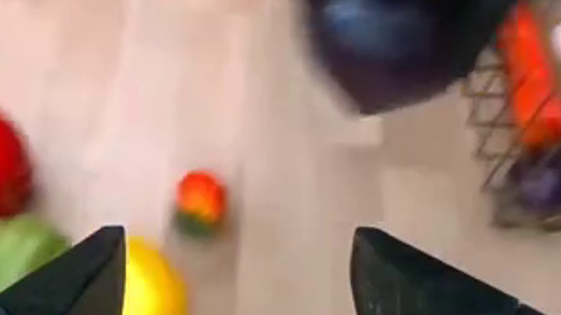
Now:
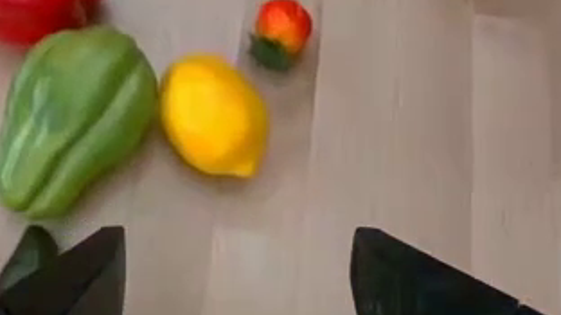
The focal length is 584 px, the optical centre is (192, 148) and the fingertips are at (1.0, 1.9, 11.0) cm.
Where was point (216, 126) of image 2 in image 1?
[137, 307]
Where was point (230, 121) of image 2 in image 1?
[149, 301]
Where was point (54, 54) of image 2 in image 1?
out of view
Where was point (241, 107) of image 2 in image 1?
[159, 285]
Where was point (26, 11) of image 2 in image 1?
out of view
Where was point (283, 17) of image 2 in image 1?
[199, 191]
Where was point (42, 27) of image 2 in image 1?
out of view
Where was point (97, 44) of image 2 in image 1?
[20, 234]
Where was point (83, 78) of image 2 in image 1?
[7, 266]
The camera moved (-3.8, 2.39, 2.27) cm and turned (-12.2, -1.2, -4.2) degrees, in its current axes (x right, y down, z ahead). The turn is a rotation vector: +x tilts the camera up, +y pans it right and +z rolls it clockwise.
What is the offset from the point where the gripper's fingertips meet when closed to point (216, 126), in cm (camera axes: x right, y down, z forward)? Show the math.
Match in image 1: (137, 307)
Lens distortion: small
With the camera's turn undone = (137, 307) rotated by (12.2, 1.2, 4.2) degrees = (144, 175)
Disparity in x = 144 − 216 = -72 px
Pixels from centre = 144 − 192 = -48 px
Depth = (focal length × move right − pixels from centre × move ahead) / disparity = (584 × (-3.8) − (-48) × 2.27) / (-72) = (-2219.2 − (-108.96)) / (-72) = -2110.24 / (-72) = 29.3 cm
Right of the camera = (x − centre x) × depth / focal length = (216 − 192) × 29.3 / 584 = 1.2 cm
Down from the camera = (y − centre y) × depth / focal length = (126 − 148) × 29.3 / 584 = -1.1 cm
From the fingertips = (right, down, depth) − fingertips = (1.2, -1.1, 29.3) − (1.0, 1.9, 11.0) = (0.2, -3.0, 18.3) cm
Between the fingers? no
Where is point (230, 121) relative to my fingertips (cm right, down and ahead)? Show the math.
Match in image 1: (149, 301)
Lens distortion: small
With the camera's turn undone = (149, 301) rotated by (12.2, 1.2, 4.2) degrees = (156, 170)
Disparity in x = 156 − 230 = -74 px
Pixels from centre = 156 − 192 = -36 px
Depth = (focal length × move right − pixels from centre × move ahead) / disparity = (584 × (-3.8) − (-36) × 2.27) / (-74) = (-2219.2 − (-81.72)) / (-74) = -2137.48 / (-74) = 28.9 cm
Right of the camera = (x − centre x) × depth / focal length = (230 − 192) × 28.9 / 584 = 1.9 cm
Down from the camera = (y − centre y) × depth / focal length = (121 − 148) × 28.9 / 584 = -1.3 cm
From the fingertips = (right, down, depth) − fingertips = (1.9, -1.3, 28.9) − (1.0, 1.9, 11.0) = (0.9, -3.2, 17.9) cm
Between the fingers? no
